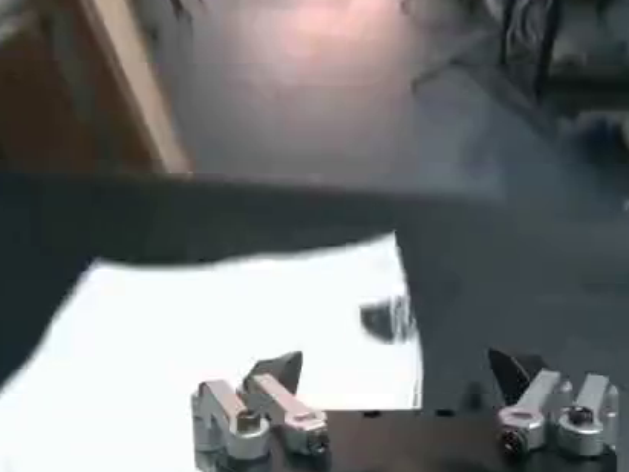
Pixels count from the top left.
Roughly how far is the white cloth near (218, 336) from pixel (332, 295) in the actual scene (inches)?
Approximately 2.5 in.
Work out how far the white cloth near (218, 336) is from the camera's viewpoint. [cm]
Approximately 25.9 cm.
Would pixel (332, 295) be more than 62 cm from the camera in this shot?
Nope.
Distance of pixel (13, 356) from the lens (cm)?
Approximately 27.0 cm.
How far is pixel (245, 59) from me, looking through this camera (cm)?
Approximately 266.5 cm.
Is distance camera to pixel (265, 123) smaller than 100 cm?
Nope.
